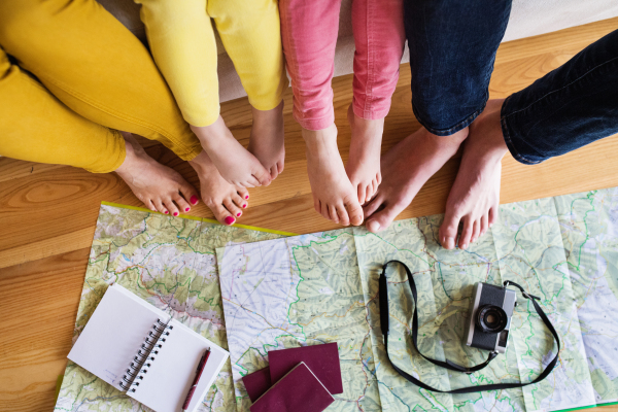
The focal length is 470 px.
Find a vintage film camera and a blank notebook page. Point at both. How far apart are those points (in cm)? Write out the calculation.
Vintage film camera: at (490, 317), depth ~ 79.5 cm
Blank notebook page: at (114, 335), depth ~ 83.3 cm
Gap in the image plane ~ 65.1 cm
Depth gap = 83.3 - 79.5 = 3.8 cm
Straight-line distance = sqrt(gap in the image plane**2 + depth gap**2) = sqrt(65.1**2 + 3.8**2) = 65.2 cm
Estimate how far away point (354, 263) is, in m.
0.850
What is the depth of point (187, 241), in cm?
87.2
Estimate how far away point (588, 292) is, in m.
0.828
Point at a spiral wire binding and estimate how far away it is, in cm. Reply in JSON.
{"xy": [145, 355], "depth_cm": 82.3}
